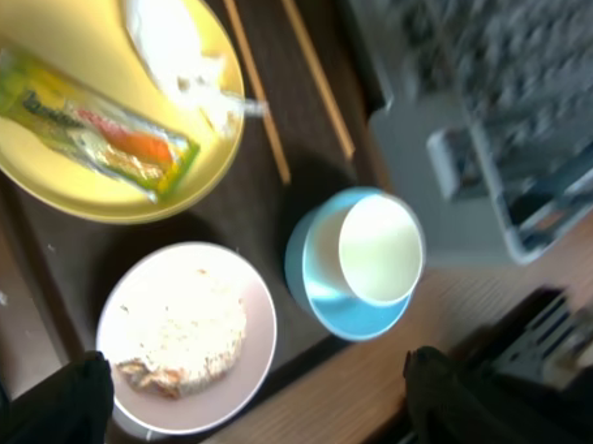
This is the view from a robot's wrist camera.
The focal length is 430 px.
Tell me the sideways distance I'd have to cover to line up with the yellow plate located at (61, 20). Give it in centimeters.
13.0 to the left

Teleop question: on the wrist feed, do I drive up or down to aim at the yellow plate located at (61, 20)?
up

how far till the fingertips are even with the yellow plate located at (61, 20)
Give it in centimeters. Just the number.
24.3

